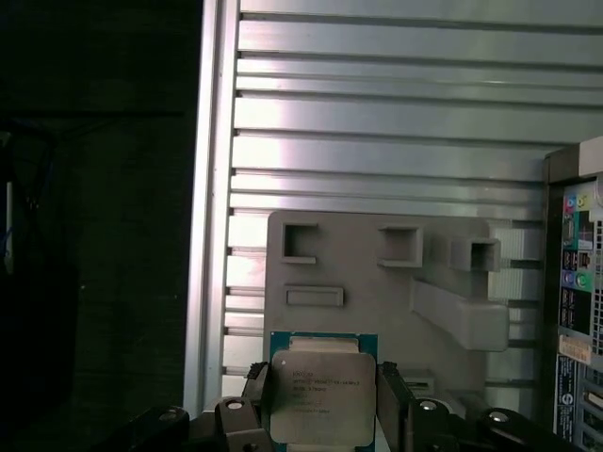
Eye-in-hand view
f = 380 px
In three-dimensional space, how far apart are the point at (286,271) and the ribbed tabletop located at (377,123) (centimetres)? 17.3 cm.
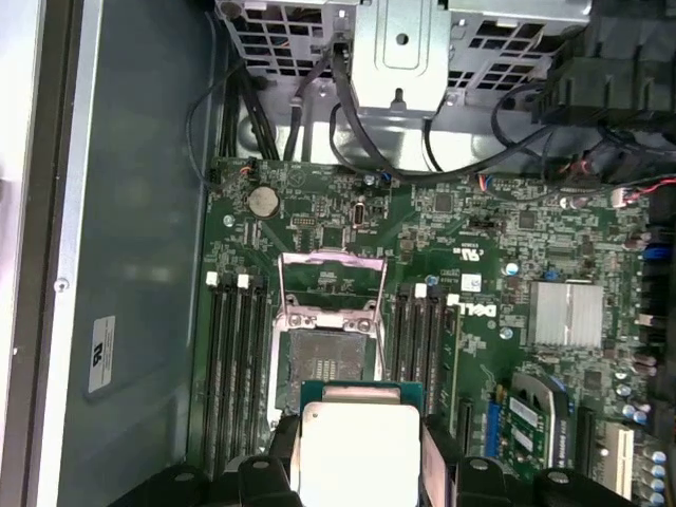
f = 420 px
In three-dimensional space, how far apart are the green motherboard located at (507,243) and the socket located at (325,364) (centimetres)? 15.0 cm.
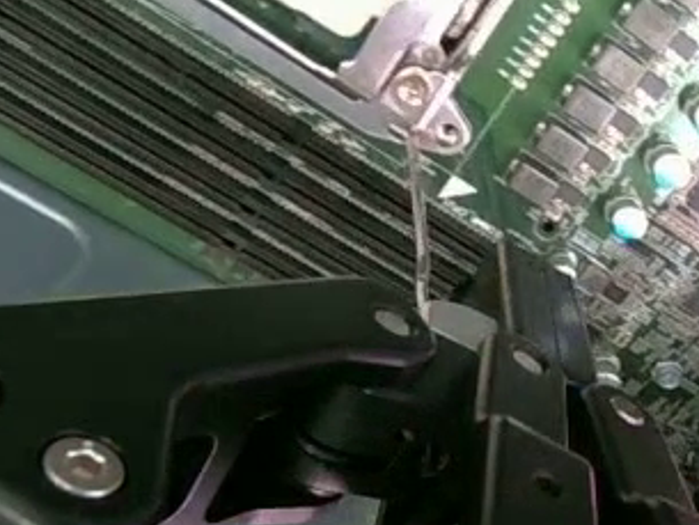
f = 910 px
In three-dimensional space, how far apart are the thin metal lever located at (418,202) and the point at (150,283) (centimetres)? 6.8 cm.
